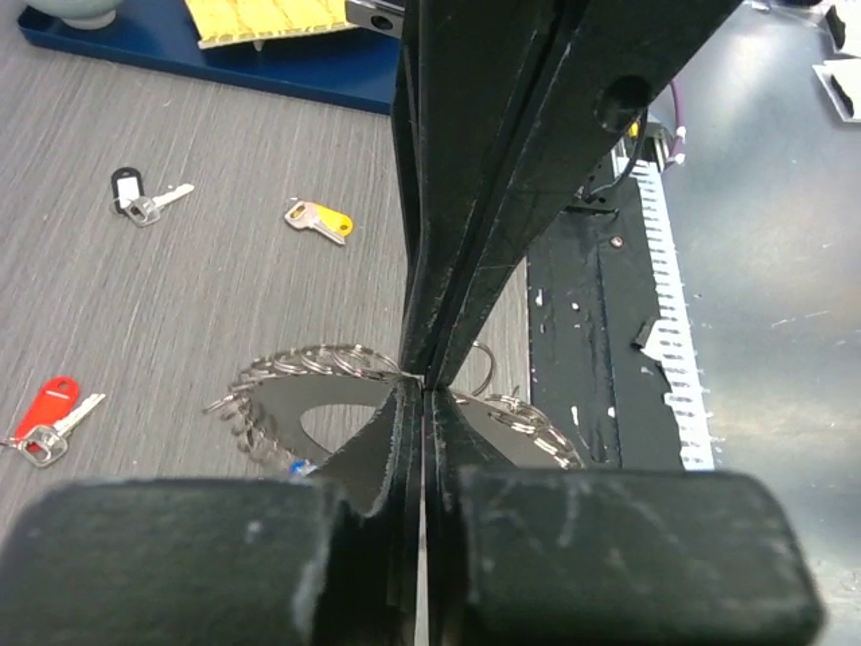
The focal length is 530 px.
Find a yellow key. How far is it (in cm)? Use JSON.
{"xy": [320, 220], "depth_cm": 41.5}
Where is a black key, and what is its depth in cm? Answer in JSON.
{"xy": [135, 199], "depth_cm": 40.5}
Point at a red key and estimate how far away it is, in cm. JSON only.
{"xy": [47, 417], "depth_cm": 32.6}
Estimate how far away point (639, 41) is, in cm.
8.0
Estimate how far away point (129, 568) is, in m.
0.030
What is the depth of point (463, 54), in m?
0.084
